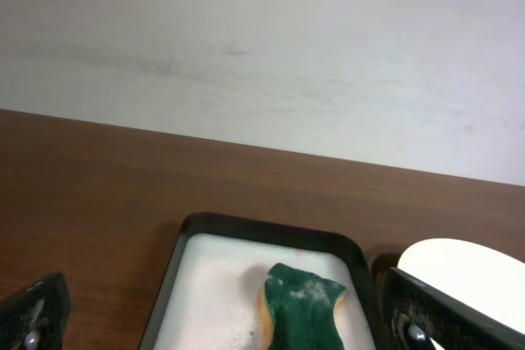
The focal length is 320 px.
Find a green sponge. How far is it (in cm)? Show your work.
Pixel: (300, 297)
Edge pixels: (259, 306), (333, 306)
Size in pixels = 333 - 259 = 74 px
Physical size ≈ 6.2 cm
Distance = focal length · physical size / size in pixels = 320 · 6.2 / 74 = 26.8 cm
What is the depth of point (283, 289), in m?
0.269
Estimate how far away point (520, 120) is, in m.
0.517
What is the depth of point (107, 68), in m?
0.564
